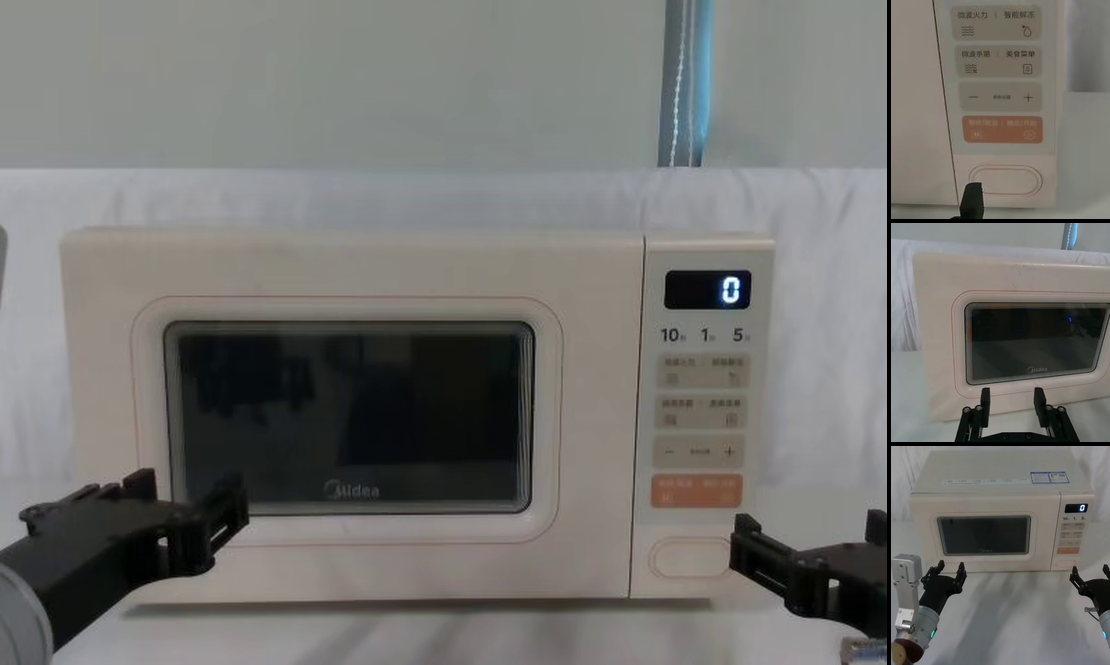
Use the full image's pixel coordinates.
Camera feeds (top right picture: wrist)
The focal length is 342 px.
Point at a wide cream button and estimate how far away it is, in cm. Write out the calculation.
Position in the image: (1005, 179)
Edge pixels: (969, 180), (1041, 180)
Span in the image = 1041 - 969 = 72 px
Real span ≈ 5.7 cm
Depth = focal length * real span / span in the image = 342 * 5.7 / 72 = 27.1 cm
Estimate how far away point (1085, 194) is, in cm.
31.3
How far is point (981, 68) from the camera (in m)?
0.23
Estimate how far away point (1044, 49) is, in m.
0.22
